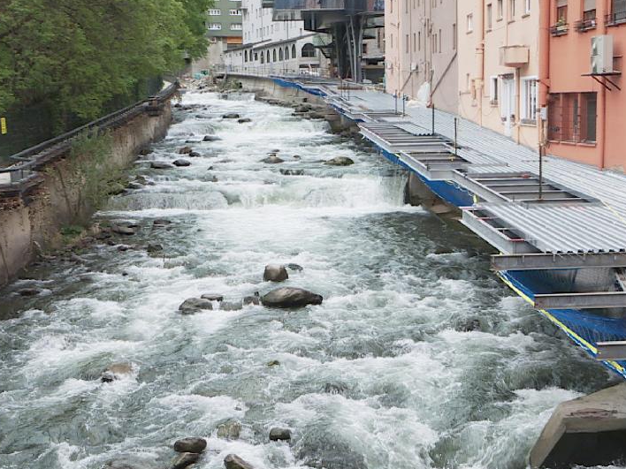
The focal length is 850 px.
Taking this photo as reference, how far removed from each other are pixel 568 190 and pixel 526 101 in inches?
407

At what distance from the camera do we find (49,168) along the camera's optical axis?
24.2 m

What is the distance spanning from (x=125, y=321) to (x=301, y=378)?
4.80m

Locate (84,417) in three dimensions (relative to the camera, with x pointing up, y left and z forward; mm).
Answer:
(-2724, 3401, 12735)

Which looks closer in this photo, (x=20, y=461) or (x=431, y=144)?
(x=20, y=461)

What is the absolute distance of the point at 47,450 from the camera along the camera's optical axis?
11.8 m

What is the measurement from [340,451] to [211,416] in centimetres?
220

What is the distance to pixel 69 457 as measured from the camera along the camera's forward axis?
1165 cm

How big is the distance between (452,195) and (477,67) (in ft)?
46.3

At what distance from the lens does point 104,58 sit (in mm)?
27601

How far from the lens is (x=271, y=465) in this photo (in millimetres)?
11178

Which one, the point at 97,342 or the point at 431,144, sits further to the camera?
the point at 431,144

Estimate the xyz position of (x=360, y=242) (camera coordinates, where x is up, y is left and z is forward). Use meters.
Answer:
(-0.22, -1.31, 23.64)

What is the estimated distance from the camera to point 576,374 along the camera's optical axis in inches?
524

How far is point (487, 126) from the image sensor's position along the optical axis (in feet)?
109

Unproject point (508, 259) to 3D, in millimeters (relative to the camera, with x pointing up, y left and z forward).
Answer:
(-355, -2809, 12201)

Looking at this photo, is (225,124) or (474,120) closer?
(474,120)

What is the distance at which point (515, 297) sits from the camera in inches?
704

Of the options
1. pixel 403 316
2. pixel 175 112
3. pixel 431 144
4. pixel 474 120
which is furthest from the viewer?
pixel 175 112

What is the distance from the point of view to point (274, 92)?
2950 inches

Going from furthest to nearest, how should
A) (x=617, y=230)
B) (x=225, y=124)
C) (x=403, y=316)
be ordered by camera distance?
(x=225, y=124) > (x=403, y=316) > (x=617, y=230)

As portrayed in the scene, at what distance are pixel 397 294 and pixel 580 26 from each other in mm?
9610

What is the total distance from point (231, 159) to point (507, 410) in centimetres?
2684
